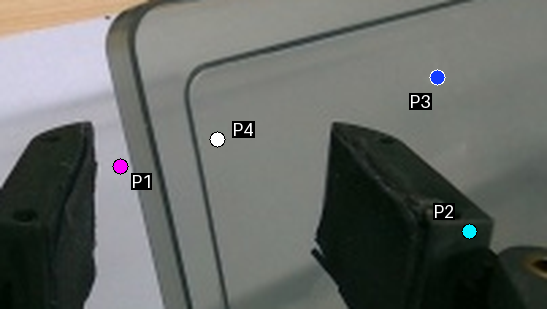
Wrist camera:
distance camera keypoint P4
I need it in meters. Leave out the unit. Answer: 0.117
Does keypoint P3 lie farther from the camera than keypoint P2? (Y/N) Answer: Y.
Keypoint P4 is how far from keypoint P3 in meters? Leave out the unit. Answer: 0.069
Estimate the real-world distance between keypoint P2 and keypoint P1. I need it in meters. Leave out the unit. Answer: 0.152
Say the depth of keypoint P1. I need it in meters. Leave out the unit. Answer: 0.210
